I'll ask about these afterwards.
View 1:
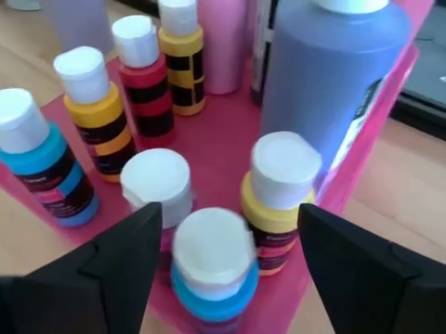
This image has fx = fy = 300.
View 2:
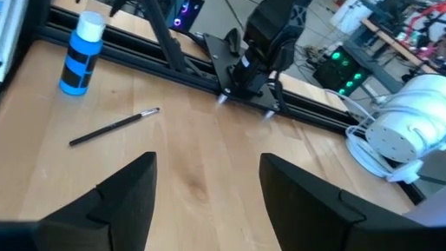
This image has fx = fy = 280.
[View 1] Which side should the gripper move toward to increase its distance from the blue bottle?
left
